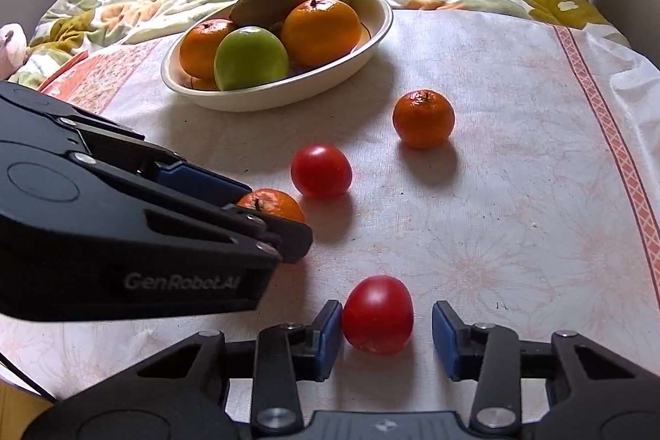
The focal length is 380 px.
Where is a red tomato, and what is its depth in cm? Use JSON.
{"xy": [377, 311], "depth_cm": 12.8}
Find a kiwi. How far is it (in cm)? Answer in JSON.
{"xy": [269, 3], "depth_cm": 24.5}
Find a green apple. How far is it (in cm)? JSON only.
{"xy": [249, 58], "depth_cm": 21.8}
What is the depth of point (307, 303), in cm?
17.1
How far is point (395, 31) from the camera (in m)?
0.32
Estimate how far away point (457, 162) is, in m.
0.22
